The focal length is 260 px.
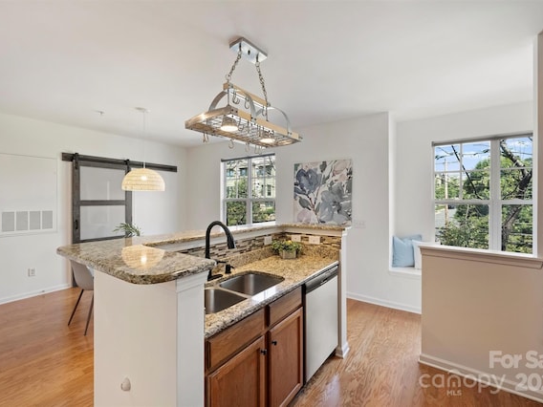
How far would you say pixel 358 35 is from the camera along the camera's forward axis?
6.20ft

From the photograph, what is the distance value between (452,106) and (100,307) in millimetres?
4103

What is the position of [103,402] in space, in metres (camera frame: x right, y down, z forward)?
(-0.85, 1.01, 1.38)

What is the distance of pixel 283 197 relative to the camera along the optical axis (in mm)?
4522

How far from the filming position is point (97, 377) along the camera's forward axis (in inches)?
56.2

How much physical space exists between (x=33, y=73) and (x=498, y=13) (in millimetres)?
3782

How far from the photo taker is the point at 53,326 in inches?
121

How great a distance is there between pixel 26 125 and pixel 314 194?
4.31 meters

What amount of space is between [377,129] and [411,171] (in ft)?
2.89

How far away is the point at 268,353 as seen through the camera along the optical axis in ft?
5.02

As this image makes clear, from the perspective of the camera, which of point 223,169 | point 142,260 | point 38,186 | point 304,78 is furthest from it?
point 223,169

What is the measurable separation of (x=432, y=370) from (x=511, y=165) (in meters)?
2.79

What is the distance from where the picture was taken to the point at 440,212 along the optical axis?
3.71m

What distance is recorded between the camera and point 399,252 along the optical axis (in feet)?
12.0

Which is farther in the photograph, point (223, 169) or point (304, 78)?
point (223, 169)

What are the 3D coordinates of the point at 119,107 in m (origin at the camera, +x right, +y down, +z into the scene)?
(-1.95, -1.24, 3.48)

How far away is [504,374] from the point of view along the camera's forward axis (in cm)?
194

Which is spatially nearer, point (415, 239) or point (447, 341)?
point (447, 341)

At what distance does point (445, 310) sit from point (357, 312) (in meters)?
1.33

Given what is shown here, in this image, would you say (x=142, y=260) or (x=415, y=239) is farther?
(x=415, y=239)

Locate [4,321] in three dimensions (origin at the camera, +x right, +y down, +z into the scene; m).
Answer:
(-3.11, 1.38, 3.22)

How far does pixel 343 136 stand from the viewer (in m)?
3.90

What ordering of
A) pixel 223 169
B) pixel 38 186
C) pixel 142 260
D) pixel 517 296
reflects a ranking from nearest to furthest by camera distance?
pixel 142 260 → pixel 517 296 → pixel 38 186 → pixel 223 169
